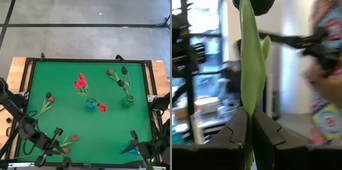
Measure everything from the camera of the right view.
What distance separates the green flower stem at pixel (249, 90) from the camera, in cm? Just the number.
Answer: 10
Work out how far the spot at pixel (206, 70) is from the camera's viewpoint. Report lengths in cm. Just the number.
Answer: 344
distance from camera to the spot at pixel (282, 81), in cm? Just the number.
Answer: 363
From the camera's viewpoint, is the spot at pixel (202, 89) closer in than the spot at pixel (287, 126)? Answer yes or no.
Answer: no
Can you see whether the spot at pixel (285, 121) or the spot at pixel (262, 26) is farther from the camera?
Answer: spot at pixel (262, 26)
In this picture, how far from the camera is the spot at pixel (299, 101), in cm? Just the number.
Answer: 330
